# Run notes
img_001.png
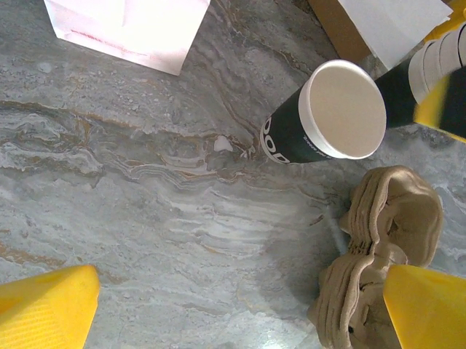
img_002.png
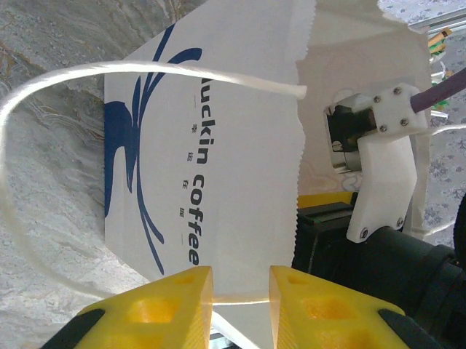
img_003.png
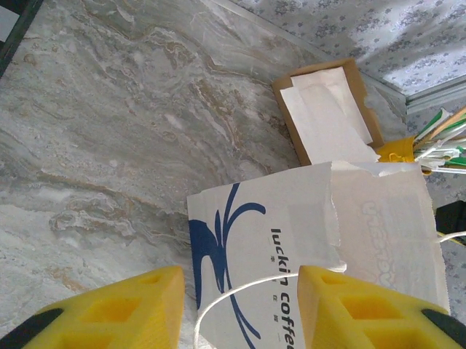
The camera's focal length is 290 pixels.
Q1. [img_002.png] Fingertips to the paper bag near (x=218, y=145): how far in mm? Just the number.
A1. 79

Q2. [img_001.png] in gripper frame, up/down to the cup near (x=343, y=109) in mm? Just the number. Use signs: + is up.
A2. 16

